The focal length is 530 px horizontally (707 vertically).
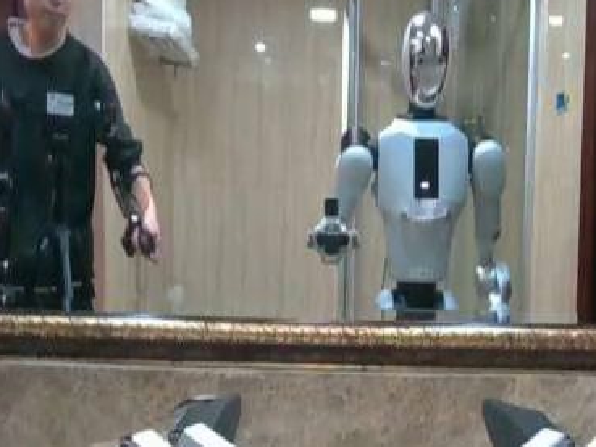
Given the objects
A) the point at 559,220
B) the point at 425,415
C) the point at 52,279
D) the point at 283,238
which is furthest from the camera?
the point at 283,238

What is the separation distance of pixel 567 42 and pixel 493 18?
0.56 m

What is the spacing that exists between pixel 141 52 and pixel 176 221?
70.7cm

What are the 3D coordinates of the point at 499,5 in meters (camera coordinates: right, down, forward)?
(0.995, -0.808, 2.501)

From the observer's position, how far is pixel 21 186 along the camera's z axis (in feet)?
4.98

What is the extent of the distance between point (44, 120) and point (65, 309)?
401mm

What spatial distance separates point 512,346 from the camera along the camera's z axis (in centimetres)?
73.3

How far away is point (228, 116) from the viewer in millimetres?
2968

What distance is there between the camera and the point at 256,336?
0.76 metres

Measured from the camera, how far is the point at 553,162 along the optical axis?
2085 millimetres

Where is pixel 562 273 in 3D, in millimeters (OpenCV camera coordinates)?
(1047, 145, 1980)

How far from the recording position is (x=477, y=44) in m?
2.65

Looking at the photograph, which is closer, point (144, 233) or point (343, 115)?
point (144, 233)

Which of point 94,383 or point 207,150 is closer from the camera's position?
point 94,383

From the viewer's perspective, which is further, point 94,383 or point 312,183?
point 312,183

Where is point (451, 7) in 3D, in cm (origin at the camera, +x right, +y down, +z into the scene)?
(72.3, -76.7, 240.8)

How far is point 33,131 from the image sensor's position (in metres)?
1.52

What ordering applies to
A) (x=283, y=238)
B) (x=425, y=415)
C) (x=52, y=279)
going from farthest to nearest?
(x=283, y=238) > (x=52, y=279) > (x=425, y=415)

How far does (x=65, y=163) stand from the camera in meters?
1.54

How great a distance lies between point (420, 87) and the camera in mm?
1531

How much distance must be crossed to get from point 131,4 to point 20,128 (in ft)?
3.63

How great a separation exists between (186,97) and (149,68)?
323mm

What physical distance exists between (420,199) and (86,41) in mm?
1462
